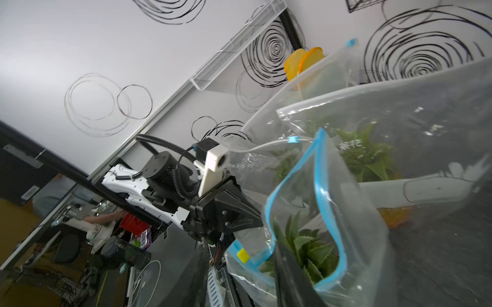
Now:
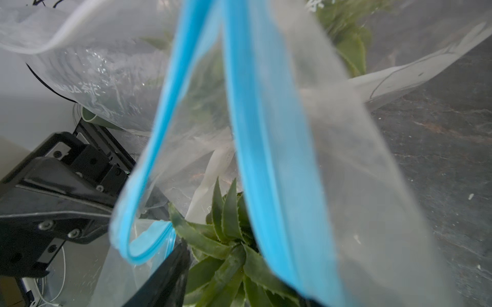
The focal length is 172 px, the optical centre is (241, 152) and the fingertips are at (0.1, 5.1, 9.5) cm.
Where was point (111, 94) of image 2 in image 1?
[248, 169]
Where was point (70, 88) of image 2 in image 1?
[231, 165]
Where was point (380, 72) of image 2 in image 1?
[394, 180]
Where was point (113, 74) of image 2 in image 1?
[254, 162]
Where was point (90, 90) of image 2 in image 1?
[239, 167]
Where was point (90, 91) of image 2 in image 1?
[239, 167]
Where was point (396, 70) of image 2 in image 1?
[407, 181]
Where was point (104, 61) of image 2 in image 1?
[252, 157]
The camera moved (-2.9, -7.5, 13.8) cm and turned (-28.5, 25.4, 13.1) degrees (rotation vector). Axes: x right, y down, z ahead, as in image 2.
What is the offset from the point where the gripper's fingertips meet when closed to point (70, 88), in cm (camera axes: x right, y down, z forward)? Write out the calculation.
Same point in image 1: (231, 165)
Lens distortion: small
Without the rotation = (231, 165) rotated by (28.5, -25.4, -13.1) degrees = (133, 82)
Disparity in x = 133 - 70 = 63 px
Pixels from centre = 133 - 241 = -108 px
Depth = (focal length * move right - pixels from centre * move ahead) / disparity = (172 * (-2.9) - (-108) * 13.8) / 63 = (-498.8 - (-1490.4)) / 63 = 991.6 / 63 = 15.7 cm
Right of the camera ~ -15.7 cm
Down from the camera ~ -5.5 cm
Offset = (right, down, depth) - fingertips = (-15.7, -5.5, 15.7) - (0.1, 5.1, 9.5) = (-15.8, -10.6, 6.2) cm
Between the fingers? no
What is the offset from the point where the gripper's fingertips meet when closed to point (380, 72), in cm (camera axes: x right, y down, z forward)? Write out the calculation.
Same point in image 1: (394, 180)
Lens distortion: small
Without the rotation = (394, 180) rotated by (28.5, -25.4, -13.1) degrees = (290, 72)
Disparity in x = 290 - 380 = -90 px
Pixels from centre = 290 - 241 = 49 px
Depth = (focal length * move right - pixels from centre * move ahead) / disparity = (172 * (-2.9) - 49 * 13.8) / (-90) = (-498.8 - 676.2) / (-90) = -1175 / (-90) = 13.1 cm
Right of the camera ~ 10.7 cm
Down from the camera ~ -5.7 cm
Offset = (right, down, depth) - fingertips = (10.7, -5.7, 13.1) - (0.1, 5.1, 9.5) = (10.6, -10.8, 3.6) cm
Between the fingers? no
